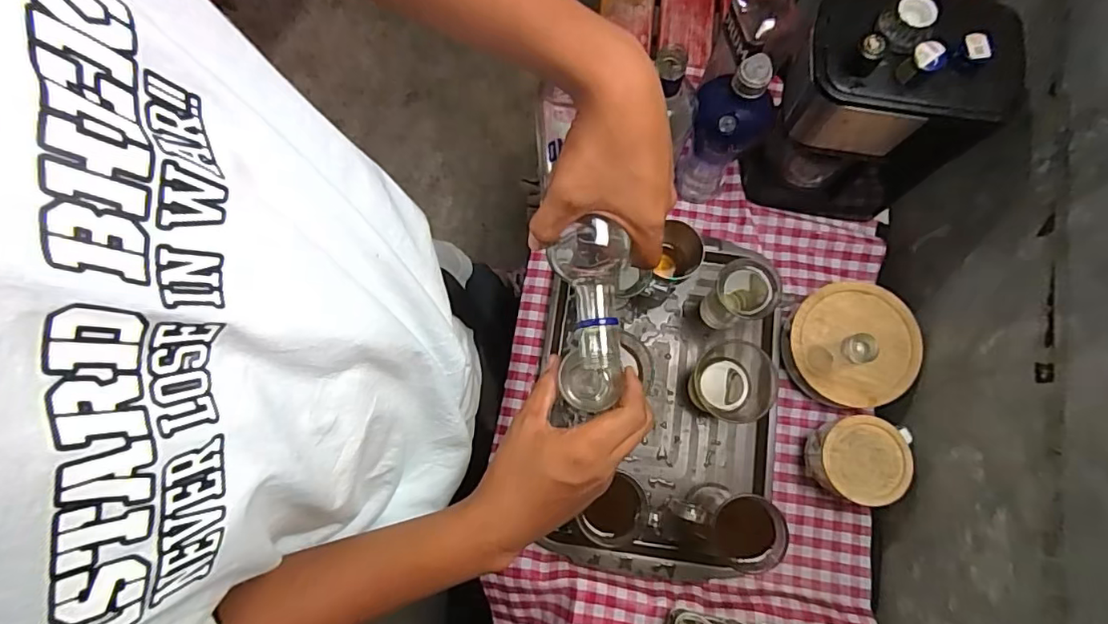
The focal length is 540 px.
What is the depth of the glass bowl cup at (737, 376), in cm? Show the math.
Endpoints: (687, 381), (776, 381)
Actual size ≈ 10.9 cm
Apparent size = 776 − 687 = 89 px
Distance from the camera = focal length × actual size ÷ apparent size = 540 × 10.9 ÷ 89 = 66.1 cm
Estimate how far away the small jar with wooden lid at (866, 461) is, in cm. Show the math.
Endpoints: (803, 460), (914, 460)
Actual size ≈ 13.2 cm
Apparent size = 914 − 803 = 111 px
Distance from the camera = focal length × actual size ÷ apparent size = 540 × 13.2 ÷ 111 = 64.2 cm
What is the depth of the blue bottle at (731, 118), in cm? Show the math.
Endpoints: (748, 56), (709, 199)
Actual size ≈ 17.9 cm
Apparent size = √((748 − 709)² + (199 − 56)²) = 148 px
Distance from the camera = focal length × actual size ÷ apparent size = 540 × 17.9 ÷ 148 = 65.3 cm
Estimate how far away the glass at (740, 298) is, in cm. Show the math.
Endpoints: (702, 297), (780, 297)
Actual size ≈ 9.7 cm
Apparent size = 780 − 702 = 78 px
Distance from the camera = focal length × actual size ÷ apparent size = 540 × 9.7 ÷ 78 = 67.2 cm
